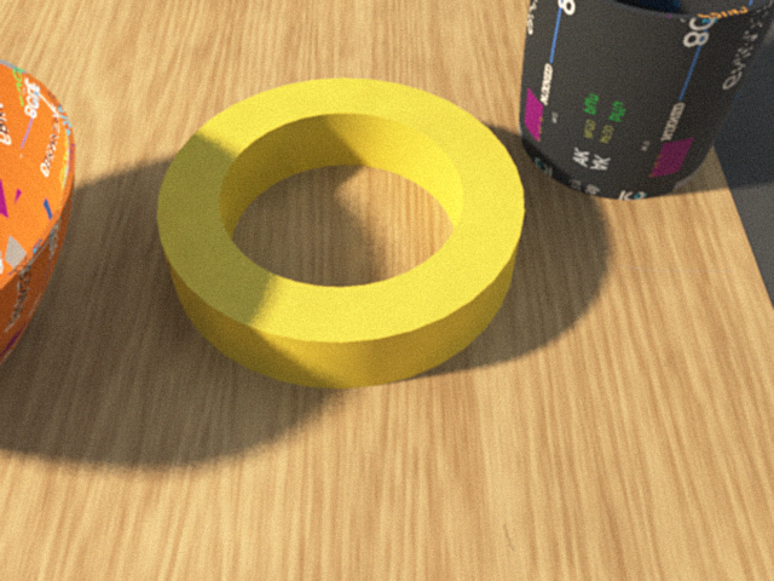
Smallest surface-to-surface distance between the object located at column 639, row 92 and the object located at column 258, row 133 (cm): 2.0
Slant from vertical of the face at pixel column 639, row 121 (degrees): 2
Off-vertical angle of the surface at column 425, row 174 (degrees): 0
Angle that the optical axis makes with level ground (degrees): 52
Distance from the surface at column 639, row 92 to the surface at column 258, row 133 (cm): 12.2
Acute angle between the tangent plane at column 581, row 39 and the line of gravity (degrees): 1
